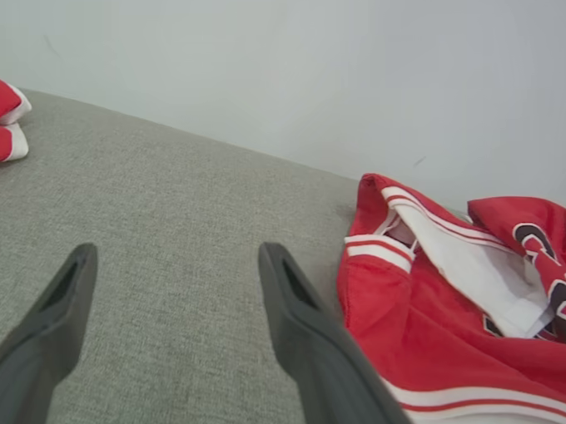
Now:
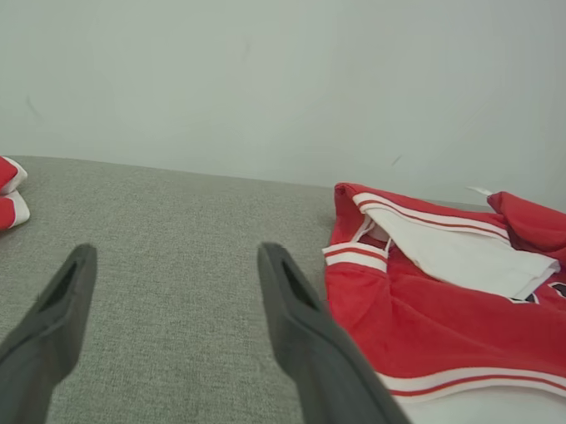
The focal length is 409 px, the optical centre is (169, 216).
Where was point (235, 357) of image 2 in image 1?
[236, 343]
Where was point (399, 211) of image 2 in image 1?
[426, 214]
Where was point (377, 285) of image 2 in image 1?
[400, 287]
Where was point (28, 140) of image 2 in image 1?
[36, 75]
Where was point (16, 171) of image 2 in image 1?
[19, 102]
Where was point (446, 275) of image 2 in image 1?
[469, 289]
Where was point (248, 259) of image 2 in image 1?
[258, 241]
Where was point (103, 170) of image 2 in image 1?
[113, 119]
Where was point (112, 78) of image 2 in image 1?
[137, 23]
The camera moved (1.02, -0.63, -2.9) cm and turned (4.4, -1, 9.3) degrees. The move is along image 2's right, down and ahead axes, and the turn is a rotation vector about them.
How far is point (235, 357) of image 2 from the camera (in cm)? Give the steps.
Same point in image 1: (236, 343)
Lens distortion: small
Corrected for the turn = (236, 343) rotated by (-4.4, 1, -9.3) degrees = (268, 365)
Shift in x = 268 - 235 = 33 px
Pixels from centre = 268 - 169 = 99 px
Depth = (focal length * move right - pixels from centre * move ahead) / shift = (409 * 1.02 - 99 * (-2.9)) / 33 = (417.18 - (-287.1)) / 33 = 704.28 / 33 = 21.3 cm
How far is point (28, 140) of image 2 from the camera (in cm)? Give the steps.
Same point in image 1: (36, 75)
Lens distortion: small
Corrected for the turn = (36, 75) rotated by (-4.4, 1, -9.3) degrees = (29, 132)
Shift in y = 132 - 140 = -8 px, too small to triangulate
Estimated depth ≈ 63.3 cm
